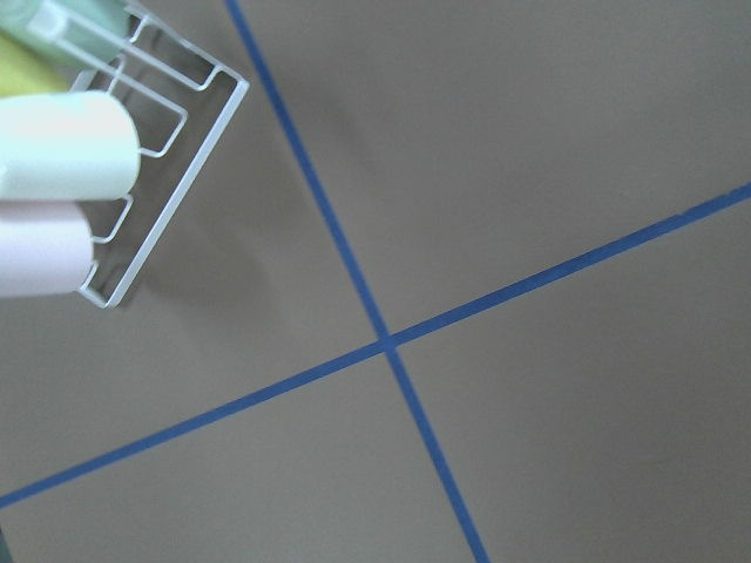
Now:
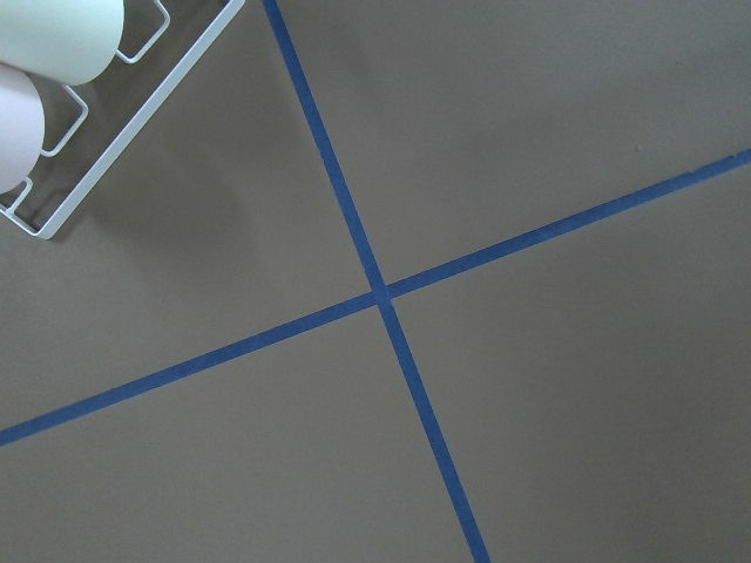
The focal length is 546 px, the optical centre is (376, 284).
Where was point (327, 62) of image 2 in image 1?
[327, 135]
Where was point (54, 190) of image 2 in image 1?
[116, 266]
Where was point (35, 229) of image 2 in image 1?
[105, 298]
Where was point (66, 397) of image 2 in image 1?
[143, 433]
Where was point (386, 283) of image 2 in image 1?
[391, 332]
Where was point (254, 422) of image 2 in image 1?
[288, 452]
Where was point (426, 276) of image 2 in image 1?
[425, 325]
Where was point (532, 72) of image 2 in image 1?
[517, 126]
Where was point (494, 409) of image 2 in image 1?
[490, 441]
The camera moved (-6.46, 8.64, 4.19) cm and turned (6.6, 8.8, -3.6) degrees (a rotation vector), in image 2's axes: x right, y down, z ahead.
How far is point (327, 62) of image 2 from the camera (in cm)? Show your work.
In image 1: (327, 135)
Lens distortion: small
Corrected for the turn = (327, 135) rotated by (-6.6, -8.8, 3.6) degrees = (250, 193)
Disparity in y = 193 − 62 = 131 px
Pixels from centre = 193 − 284 = -91 px
Depth = (focal length × move down − pixels from centre × move ahead) / disparity = (546 × 8.64 − (-91) × 4.19) / 131 = (4717.44 − (-381.29)) / 131 = 5098.73 / 131 = 38.9 cm
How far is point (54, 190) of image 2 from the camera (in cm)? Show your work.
In image 1: (116, 266)
Lens distortion: small
Corrected for the turn = (116, 266) rotated by (-6.6, -8.8, 3.6) degrees = (3, 310)
Disparity in y = 310 − 190 = 120 px
Pixels from centre = 310 − 284 = 26 px
Depth = (focal length × move down − pixels from centre × move ahead) / disparity = (546 × 8.64 − 26 × 4.19) / 120 = (4717.44 − 108.94) / 120 = 4608.5 / 120 = 38.4 cm
